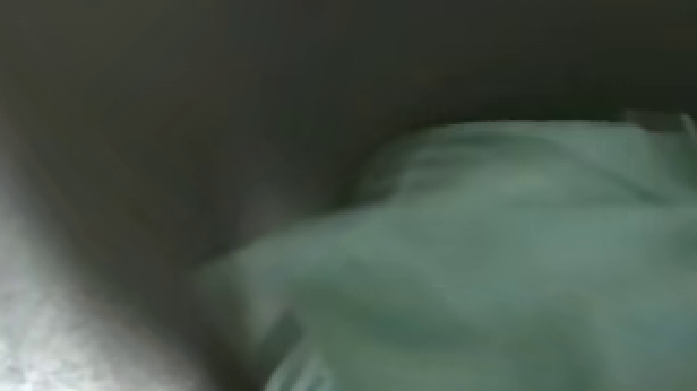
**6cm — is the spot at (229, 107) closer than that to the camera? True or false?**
false

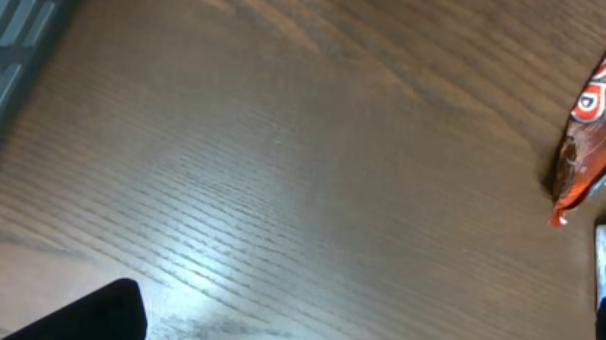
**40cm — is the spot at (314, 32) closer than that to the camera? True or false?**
true

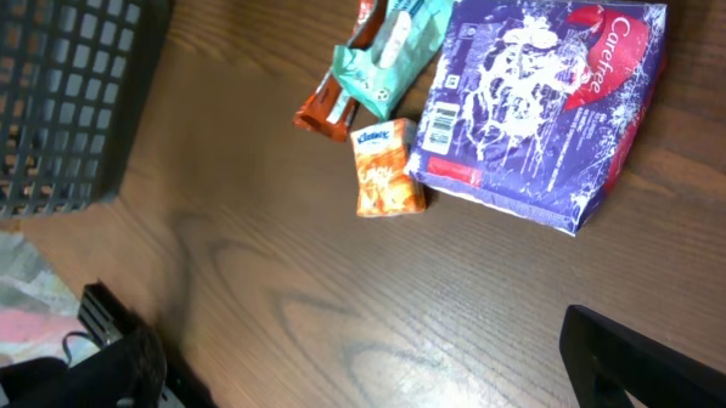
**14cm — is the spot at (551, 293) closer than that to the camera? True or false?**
false

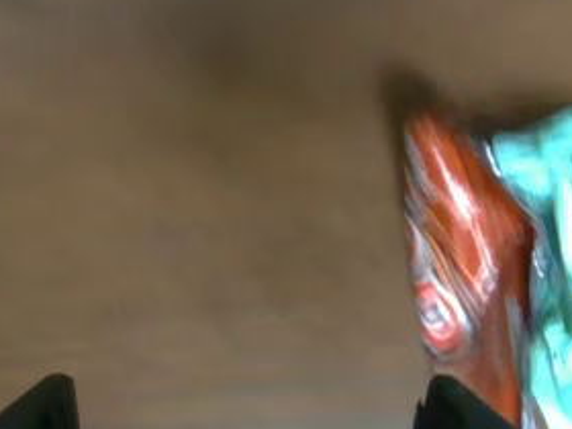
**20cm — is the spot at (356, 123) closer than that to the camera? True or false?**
false

